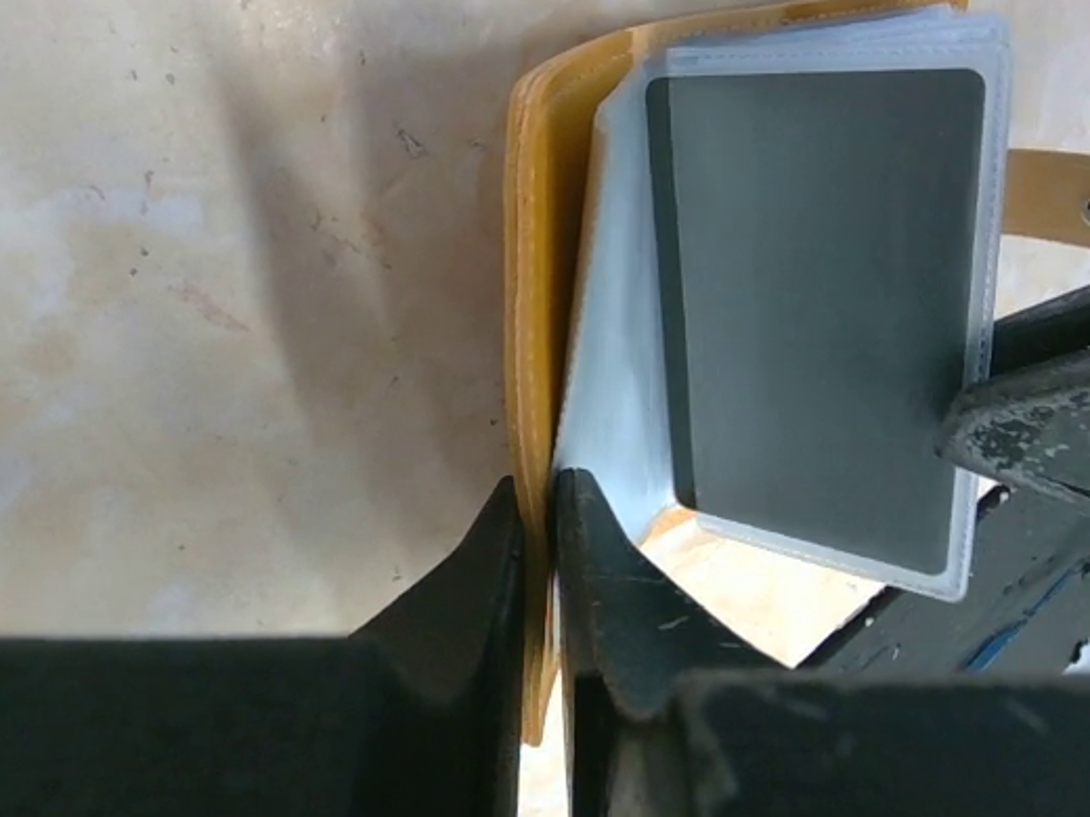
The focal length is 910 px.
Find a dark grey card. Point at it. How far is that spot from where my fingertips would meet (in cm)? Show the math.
Where the fingertips would meet: at (547, 493), depth ≈ 14.9 cm
Dark grey card: at (812, 166), depth ≈ 14.2 cm
Ahead = object depth − fingertip depth = 14.2 − 14.9 = -0.7 cm
Right of the fingertips ≈ 4.2 cm
Down from the fingertips ≈ -5.2 cm
Straight-line distance = √(ahead² + right² + down²) = √((-0.7)² + 4.2² + (-5.2)²) = 6.7 cm
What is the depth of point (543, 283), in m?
0.139
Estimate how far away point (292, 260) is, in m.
0.135
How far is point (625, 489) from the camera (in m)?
0.165
